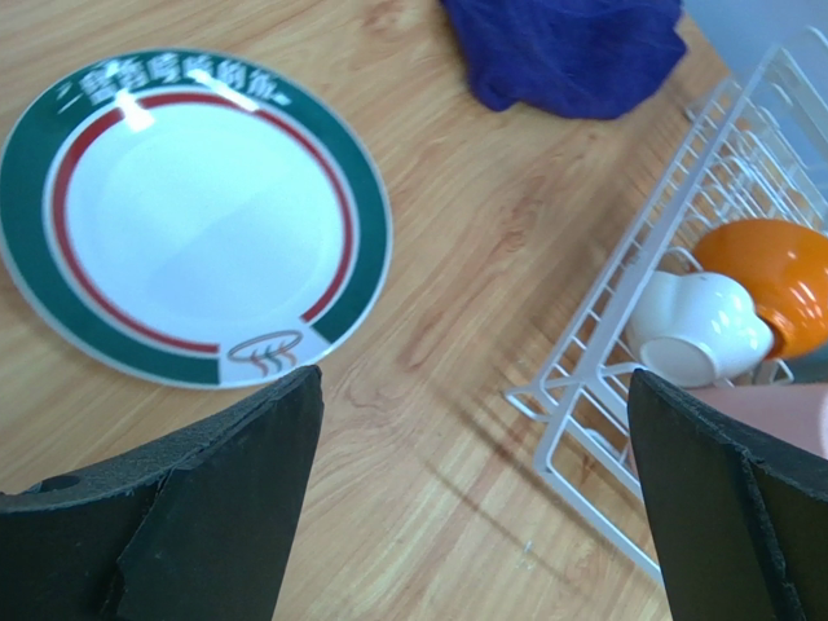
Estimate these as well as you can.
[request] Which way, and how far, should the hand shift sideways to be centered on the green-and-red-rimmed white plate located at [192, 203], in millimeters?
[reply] 163 millimeters to the left
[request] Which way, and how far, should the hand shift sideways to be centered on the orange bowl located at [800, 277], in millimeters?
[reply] 207 millimeters to the right
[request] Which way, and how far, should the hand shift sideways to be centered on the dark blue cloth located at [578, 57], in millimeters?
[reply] 88 millimeters to the right
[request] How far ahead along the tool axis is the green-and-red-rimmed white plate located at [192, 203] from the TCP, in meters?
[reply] 0.168 meters
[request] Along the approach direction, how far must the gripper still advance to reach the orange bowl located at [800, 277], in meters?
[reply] 0.168 meters
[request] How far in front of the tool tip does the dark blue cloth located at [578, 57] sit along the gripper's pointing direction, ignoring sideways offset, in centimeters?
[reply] 42.1 centimeters
